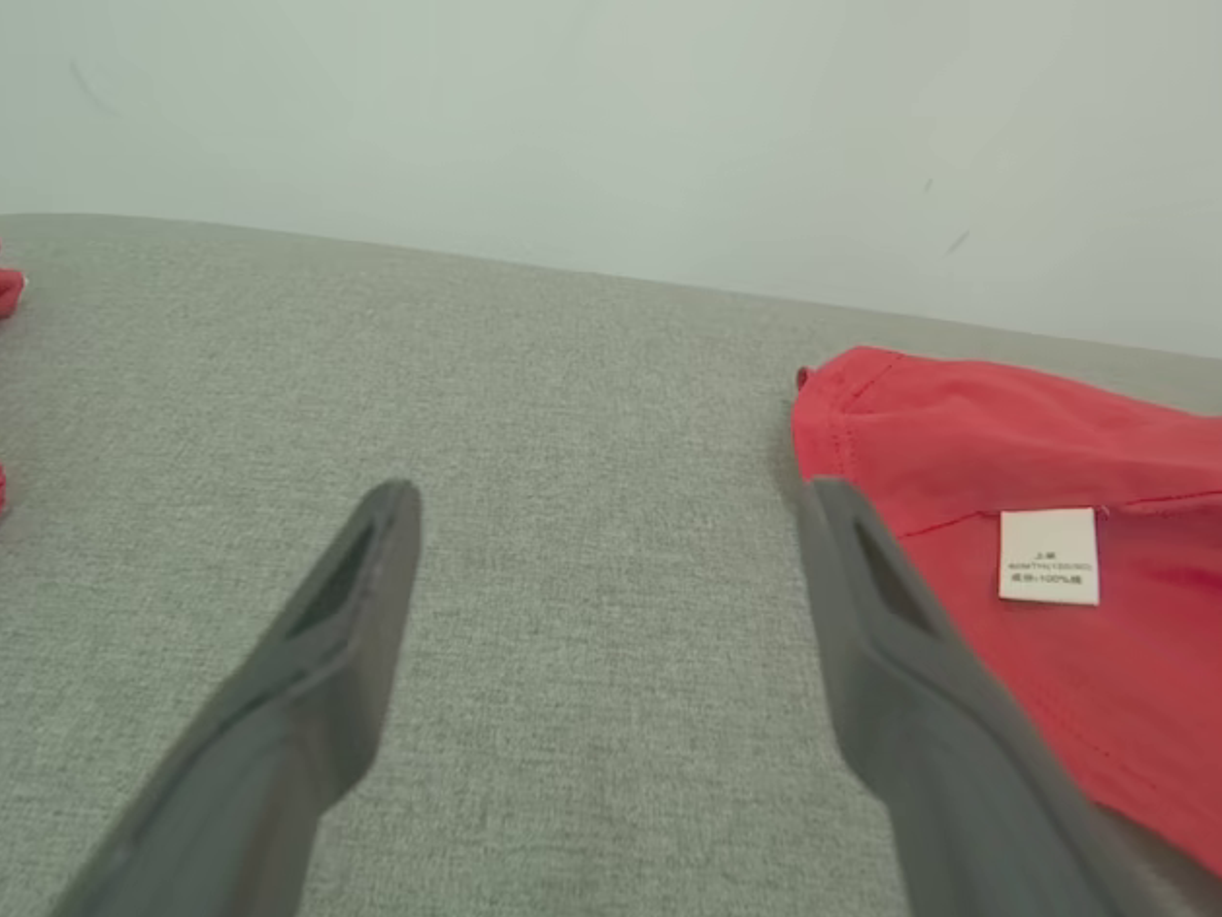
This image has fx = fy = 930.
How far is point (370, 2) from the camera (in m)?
0.56
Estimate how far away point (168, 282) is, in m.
0.39
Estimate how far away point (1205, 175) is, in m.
0.61
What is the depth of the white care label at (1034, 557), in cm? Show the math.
Actual span ≈ 2.5 cm
Opposite edges: (1001, 557), (1096, 557)
Apparent span = 1096 - 1001 = 95 px
Depth = focal length * actual span / apparent span = 930 * 2.5 / 95 = 24.5 cm
